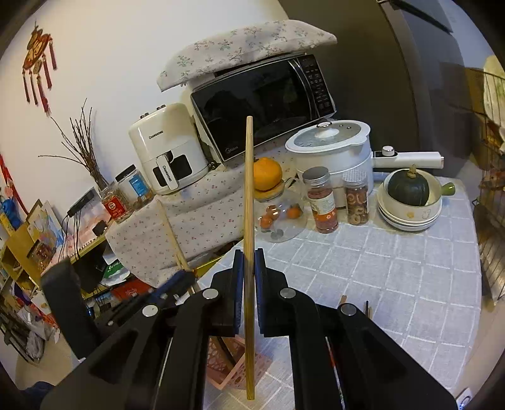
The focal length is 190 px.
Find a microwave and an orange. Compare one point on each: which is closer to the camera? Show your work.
Microwave: pixel (284, 94), depth ≈ 53.5 cm
Orange: pixel (267, 170), depth ≈ 41.3 cm
Depths: 41.3 < 53.5
Closer to the camera: orange
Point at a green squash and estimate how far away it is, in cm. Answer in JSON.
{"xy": [407, 185], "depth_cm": 28.6}
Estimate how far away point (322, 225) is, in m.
0.420
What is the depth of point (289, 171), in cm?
68.5
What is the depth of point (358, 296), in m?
0.274
